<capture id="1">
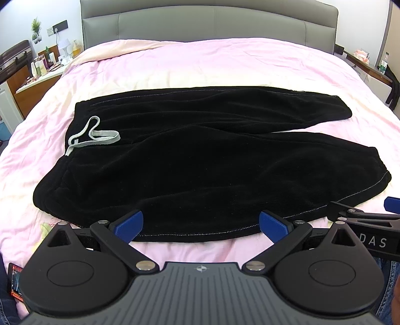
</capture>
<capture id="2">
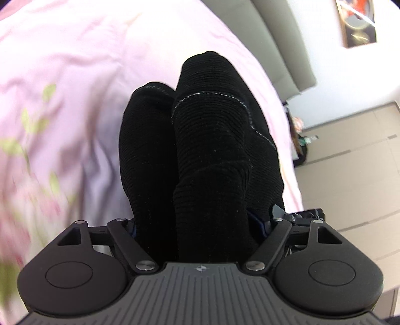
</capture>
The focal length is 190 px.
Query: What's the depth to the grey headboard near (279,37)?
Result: Around 93.8 cm
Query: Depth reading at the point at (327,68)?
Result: Around 122.7 cm
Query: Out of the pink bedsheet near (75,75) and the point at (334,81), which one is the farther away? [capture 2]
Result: The point at (334,81)
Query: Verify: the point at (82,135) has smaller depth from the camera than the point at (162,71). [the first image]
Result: Yep
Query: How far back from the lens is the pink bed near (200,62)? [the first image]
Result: Around 69.1 cm
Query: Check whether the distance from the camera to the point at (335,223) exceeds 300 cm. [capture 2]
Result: Nope
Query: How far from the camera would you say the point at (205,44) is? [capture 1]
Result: Around 81.1 cm
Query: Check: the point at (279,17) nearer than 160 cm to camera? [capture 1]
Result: Yep
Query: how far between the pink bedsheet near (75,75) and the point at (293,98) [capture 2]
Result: Around 192.7 cm
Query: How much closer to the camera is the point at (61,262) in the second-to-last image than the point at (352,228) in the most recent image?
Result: 123.8 cm
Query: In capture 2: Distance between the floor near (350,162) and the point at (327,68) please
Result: Around 103.2 cm
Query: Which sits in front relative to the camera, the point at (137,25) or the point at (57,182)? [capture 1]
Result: The point at (57,182)
